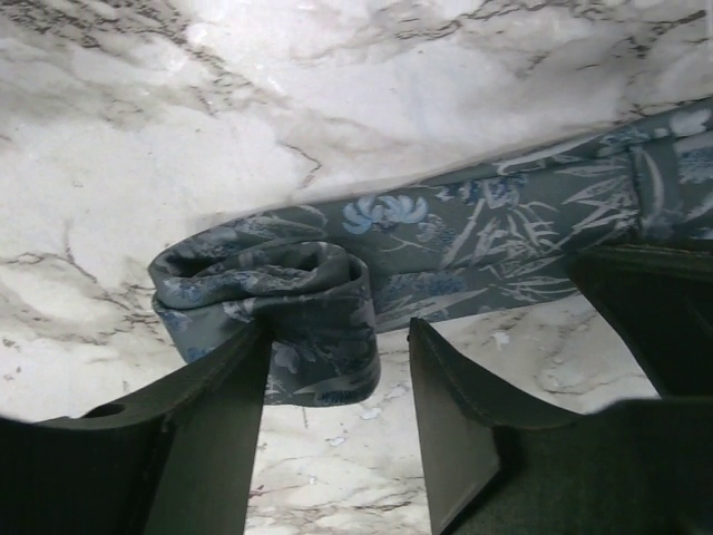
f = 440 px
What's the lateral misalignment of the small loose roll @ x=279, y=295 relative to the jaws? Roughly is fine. left 19 mm
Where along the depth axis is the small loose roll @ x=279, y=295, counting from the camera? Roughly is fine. 139 mm
